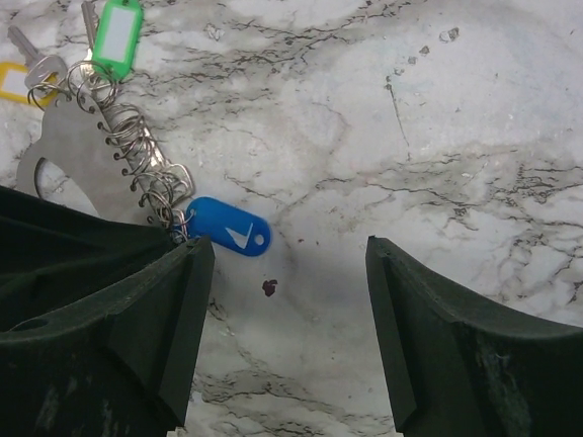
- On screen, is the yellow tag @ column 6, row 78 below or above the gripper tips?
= above
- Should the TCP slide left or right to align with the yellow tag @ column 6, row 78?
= left
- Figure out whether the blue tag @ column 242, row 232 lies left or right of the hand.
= left
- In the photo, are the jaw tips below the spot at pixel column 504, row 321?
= no
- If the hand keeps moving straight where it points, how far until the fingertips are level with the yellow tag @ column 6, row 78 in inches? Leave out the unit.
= 5
